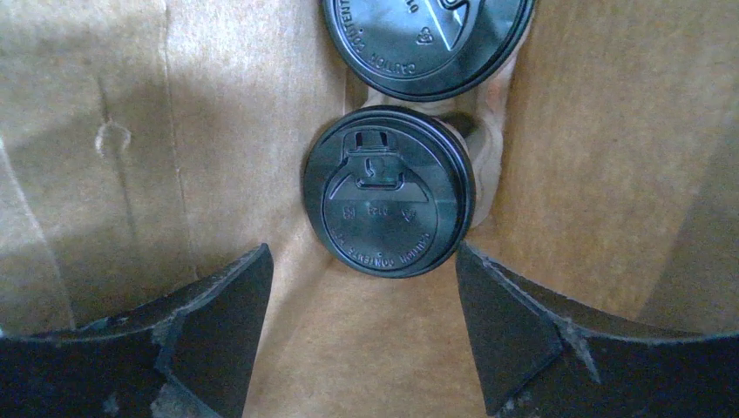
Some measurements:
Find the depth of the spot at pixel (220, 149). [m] Depth: 0.143 meters.
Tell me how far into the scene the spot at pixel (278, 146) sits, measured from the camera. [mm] Close to 181 millimeters.
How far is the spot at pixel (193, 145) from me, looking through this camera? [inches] The depth is 5.1 inches.
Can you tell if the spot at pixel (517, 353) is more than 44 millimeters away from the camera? yes
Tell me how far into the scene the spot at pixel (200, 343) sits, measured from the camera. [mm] It's 85 millimeters away.
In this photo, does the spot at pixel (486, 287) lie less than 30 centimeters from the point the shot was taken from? yes
